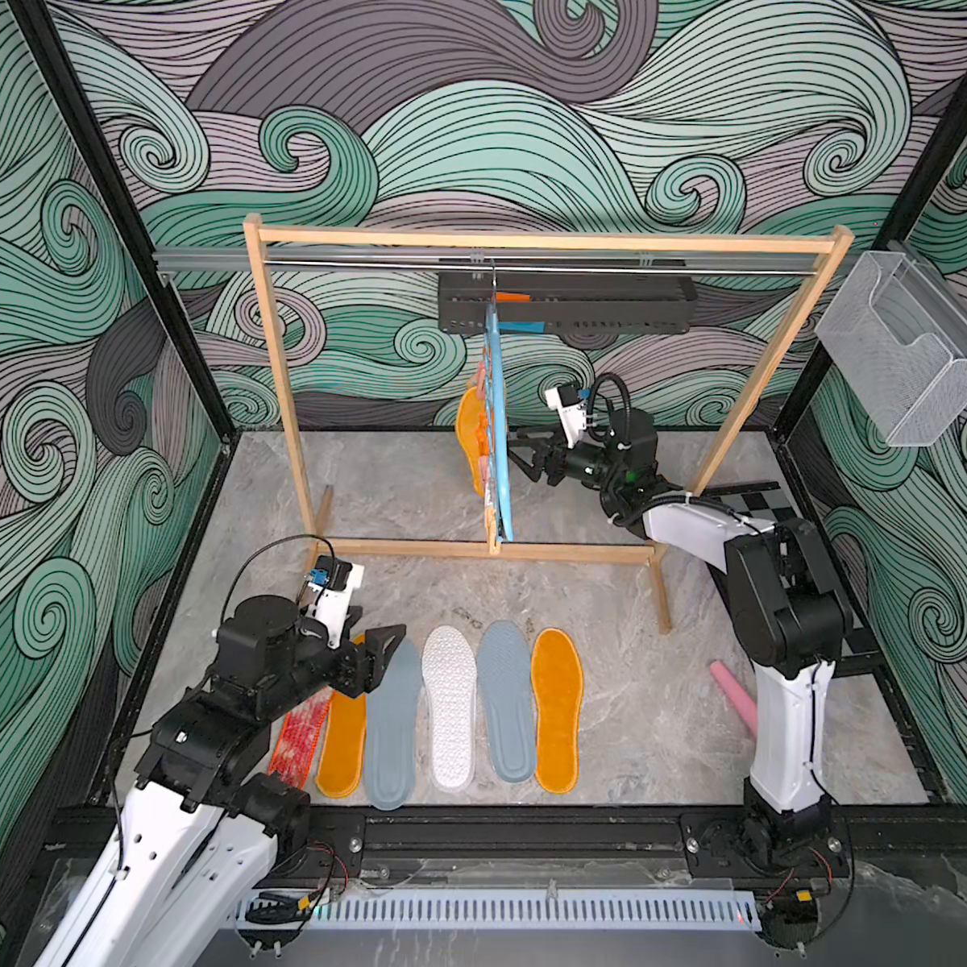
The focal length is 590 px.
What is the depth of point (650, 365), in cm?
116.8
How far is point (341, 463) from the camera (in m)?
1.186
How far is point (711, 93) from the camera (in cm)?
80.5
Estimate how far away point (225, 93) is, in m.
0.803
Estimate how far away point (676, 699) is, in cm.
87.9
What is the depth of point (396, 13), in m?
0.736
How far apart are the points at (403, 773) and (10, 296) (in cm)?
78.1
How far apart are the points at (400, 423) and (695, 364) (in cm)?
61.5
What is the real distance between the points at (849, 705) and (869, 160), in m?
0.807
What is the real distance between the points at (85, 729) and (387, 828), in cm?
45.5
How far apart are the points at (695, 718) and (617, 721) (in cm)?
11.3
